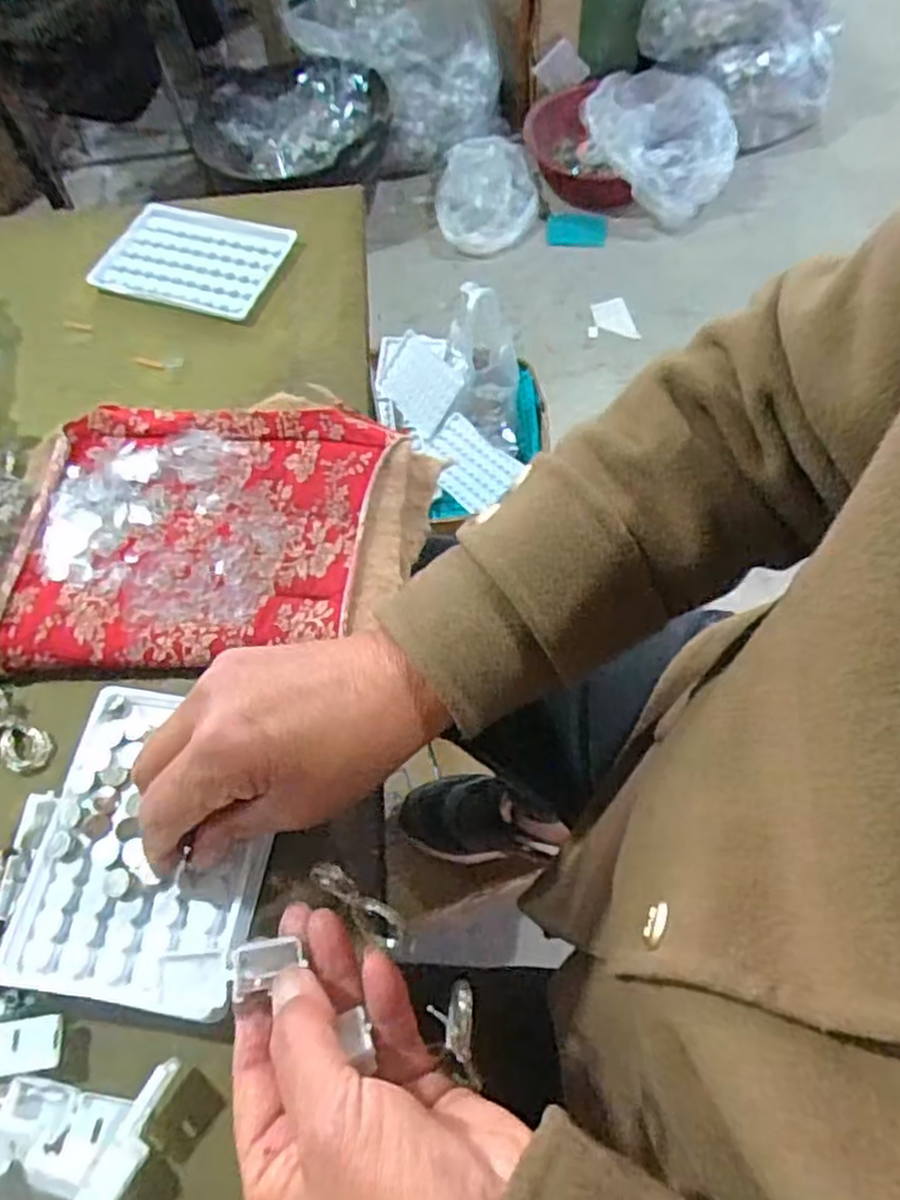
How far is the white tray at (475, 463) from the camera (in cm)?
97.0
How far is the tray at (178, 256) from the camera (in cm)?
54.7
